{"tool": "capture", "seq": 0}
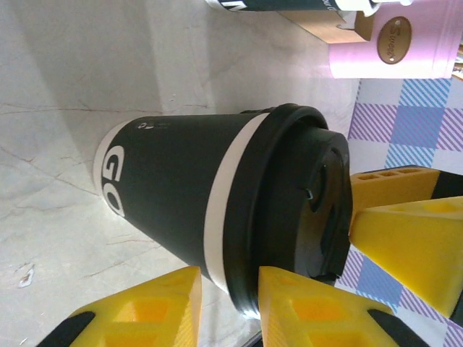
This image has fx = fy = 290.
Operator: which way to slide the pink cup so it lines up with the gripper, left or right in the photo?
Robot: Left.
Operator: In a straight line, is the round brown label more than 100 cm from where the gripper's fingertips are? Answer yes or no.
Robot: No.
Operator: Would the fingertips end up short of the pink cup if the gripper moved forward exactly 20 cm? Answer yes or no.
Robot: Yes.
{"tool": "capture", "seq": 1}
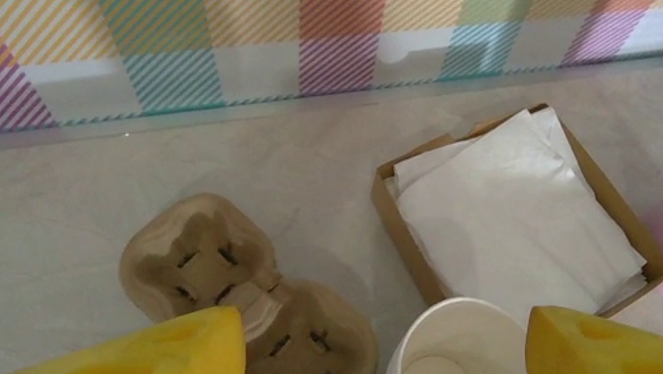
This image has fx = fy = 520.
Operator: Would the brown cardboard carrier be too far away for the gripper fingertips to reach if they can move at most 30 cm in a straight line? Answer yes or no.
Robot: Yes.
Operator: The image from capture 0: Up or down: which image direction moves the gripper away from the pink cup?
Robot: Down.
